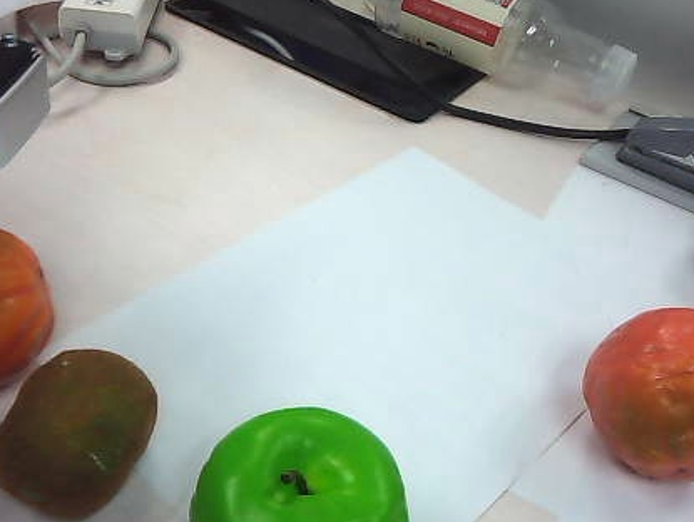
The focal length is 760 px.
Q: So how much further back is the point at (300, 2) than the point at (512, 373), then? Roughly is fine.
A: 0.28 m.
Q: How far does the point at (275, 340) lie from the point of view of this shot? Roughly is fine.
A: 0.40 m.
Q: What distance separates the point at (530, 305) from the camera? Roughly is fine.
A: 0.44 m.
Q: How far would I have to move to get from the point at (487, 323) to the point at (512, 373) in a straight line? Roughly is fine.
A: 0.04 m.
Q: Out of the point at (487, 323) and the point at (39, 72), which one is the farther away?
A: The point at (487, 323).
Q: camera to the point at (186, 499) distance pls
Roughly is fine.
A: 0.32 m.
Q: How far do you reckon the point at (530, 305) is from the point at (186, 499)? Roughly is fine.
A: 0.22 m.
